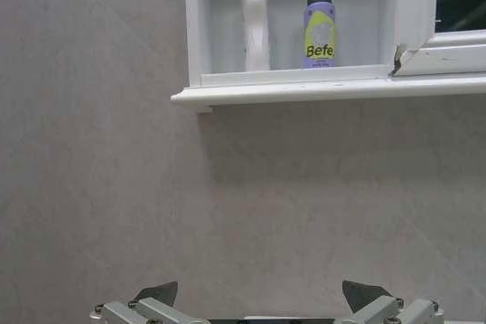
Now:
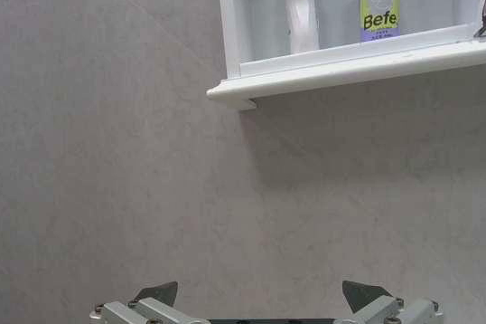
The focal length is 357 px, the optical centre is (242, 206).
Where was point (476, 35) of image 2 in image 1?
[390, 75]
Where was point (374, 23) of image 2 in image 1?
[315, 52]
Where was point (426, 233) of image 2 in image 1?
[349, 228]
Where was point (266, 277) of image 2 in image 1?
[214, 262]
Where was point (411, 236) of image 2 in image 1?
[337, 231]
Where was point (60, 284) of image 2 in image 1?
[12, 266]
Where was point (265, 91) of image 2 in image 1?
[222, 101]
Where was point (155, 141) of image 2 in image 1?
[117, 134]
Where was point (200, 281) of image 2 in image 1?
[154, 264]
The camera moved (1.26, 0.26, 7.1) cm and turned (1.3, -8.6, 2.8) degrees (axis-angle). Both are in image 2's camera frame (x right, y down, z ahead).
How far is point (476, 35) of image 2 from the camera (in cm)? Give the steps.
Same point in image 1: (390, 75)
Lens distortion: small
Corrected for the turn = (390, 75) rotated by (-1.3, 8.6, -2.8) degrees = (449, 66)
Disparity in y = 66 − 35 = 31 px
Pixels from centre = 66 − 206 = -140 px
Depth = (focal length × move down − pixels from centre × move ahead) ÷ disparity = (357 × 0.26 − (-140) × 7.1) ÷ 31 = (92.82 − (-994)) ÷ 31 = 1086.82 ÷ 31 = 35.1 cm
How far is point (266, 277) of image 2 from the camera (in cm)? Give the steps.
Same point in image 1: (214, 262)
Lens distortion: small
Corrected for the turn = (214, 262) rotated by (-1.3, 8.6, -2.8) degrees = (271, 270)
Disparity in y = 270 − 277 = -7 px, too small to triangulate
Depth by eye ≈ 57.1 cm
